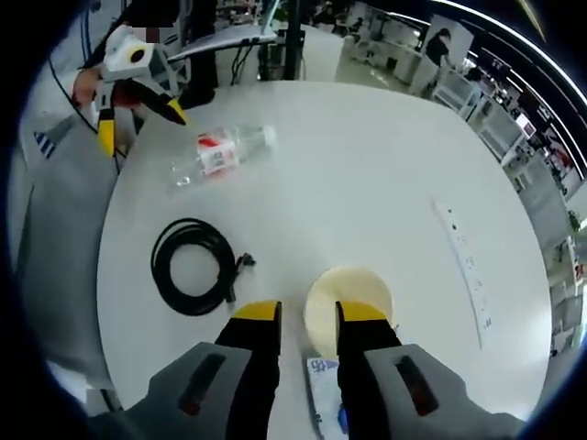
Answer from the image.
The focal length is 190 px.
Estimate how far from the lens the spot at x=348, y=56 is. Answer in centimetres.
about 326.2 centimetres
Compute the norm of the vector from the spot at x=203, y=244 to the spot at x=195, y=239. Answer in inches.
about 0.4 inches
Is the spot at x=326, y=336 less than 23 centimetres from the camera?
yes
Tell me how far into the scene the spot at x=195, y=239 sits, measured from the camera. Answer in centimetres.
about 19.9 centimetres
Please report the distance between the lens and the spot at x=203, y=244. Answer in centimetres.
about 19.9 centimetres
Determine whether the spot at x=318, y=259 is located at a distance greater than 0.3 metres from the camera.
no
